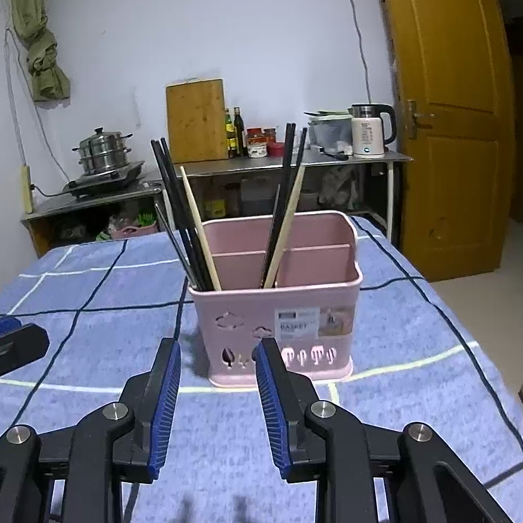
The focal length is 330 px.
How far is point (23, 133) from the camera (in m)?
1.374
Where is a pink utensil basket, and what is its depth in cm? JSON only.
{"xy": [310, 307], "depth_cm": 25.7}
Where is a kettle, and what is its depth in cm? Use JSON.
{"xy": [366, 125], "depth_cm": 115.0}
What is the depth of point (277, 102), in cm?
153.7
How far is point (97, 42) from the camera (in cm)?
142.4
